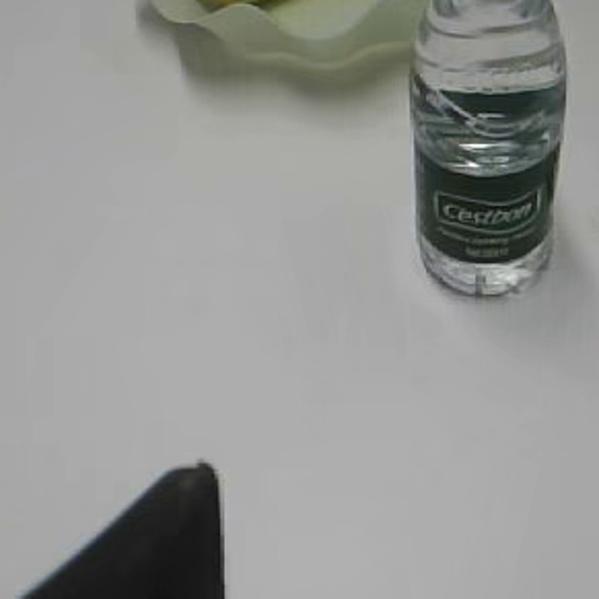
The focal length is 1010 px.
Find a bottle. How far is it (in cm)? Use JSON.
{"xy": [488, 52], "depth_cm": 34.2}
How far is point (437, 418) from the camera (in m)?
0.40
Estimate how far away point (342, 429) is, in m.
0.40
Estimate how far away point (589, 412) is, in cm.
39.8
